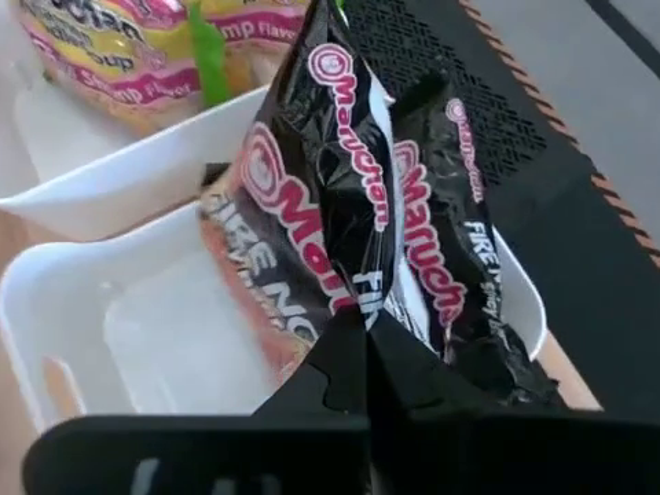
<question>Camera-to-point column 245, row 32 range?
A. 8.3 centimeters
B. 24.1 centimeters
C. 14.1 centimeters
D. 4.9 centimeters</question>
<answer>B</answer>
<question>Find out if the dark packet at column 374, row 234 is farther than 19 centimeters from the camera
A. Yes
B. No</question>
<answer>B</answer>
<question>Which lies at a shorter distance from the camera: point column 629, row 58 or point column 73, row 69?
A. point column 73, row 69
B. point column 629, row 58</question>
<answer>A</answer>
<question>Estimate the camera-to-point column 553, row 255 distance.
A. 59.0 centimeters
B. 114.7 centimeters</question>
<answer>B</answer>
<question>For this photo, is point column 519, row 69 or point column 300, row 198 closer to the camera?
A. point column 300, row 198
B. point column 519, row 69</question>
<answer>A</answer>
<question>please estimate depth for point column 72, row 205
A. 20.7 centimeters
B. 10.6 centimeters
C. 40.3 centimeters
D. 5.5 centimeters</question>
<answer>A</answer>
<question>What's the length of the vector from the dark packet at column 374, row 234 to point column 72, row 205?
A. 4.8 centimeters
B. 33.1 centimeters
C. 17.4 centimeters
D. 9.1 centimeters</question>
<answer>C</answer>
